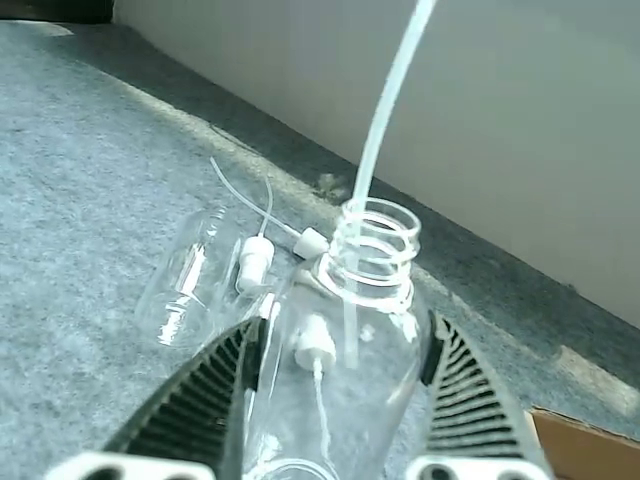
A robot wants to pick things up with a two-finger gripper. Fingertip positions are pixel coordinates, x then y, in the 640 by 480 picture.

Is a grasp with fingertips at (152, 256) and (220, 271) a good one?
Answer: No

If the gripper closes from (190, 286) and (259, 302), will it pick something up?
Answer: No

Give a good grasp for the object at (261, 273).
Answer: [[220, 264], [283, 281]]

